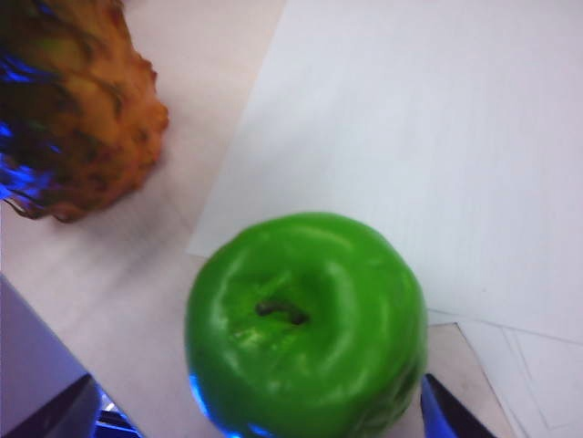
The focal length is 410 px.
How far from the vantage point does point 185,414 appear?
17.0 cm

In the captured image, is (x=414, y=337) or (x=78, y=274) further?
(x=78, y=274)

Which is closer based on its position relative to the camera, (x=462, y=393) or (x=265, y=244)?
(x=265, y=244)

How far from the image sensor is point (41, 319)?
19.2cm

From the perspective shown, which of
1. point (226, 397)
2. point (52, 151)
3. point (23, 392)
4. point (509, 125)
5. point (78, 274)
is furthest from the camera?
point (509, 125)

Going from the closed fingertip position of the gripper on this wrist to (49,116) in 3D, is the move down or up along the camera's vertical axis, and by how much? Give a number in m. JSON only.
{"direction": "up", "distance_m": 0.073}

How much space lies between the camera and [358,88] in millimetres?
245

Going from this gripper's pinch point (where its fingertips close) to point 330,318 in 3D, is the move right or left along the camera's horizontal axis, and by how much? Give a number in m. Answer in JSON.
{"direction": "right", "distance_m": 0.018}

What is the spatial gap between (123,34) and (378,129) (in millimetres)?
133

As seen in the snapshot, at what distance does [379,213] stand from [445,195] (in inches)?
1.36

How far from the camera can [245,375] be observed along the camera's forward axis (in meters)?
0.11

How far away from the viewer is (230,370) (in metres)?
0.11

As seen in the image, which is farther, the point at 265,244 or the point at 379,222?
the point at 379,222

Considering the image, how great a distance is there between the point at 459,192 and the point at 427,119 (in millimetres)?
48

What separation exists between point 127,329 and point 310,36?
204 mm

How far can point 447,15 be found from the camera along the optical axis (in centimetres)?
27.0

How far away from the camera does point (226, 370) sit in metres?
0.11

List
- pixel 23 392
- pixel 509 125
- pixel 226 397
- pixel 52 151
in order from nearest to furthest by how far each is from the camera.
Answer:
1. pixel 226 397
2. pixel 52 151
3. pixel 23 392
4. pixel 509 125

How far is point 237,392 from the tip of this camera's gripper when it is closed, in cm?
2.1

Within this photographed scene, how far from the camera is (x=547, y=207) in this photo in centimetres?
20.1

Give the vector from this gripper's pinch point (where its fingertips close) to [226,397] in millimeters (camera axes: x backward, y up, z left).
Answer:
(-18, -12, 10)

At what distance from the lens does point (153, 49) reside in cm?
27.3

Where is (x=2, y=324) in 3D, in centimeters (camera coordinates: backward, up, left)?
(-19.1, -4.9, 13.6)

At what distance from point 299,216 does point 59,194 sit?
107 mm

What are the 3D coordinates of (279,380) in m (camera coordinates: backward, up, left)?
(-0.110, -0.043, 0.005)

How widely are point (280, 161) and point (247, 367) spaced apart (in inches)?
5.22

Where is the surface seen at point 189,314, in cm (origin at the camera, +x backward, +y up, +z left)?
(-12.8, -3.0, 3.3)
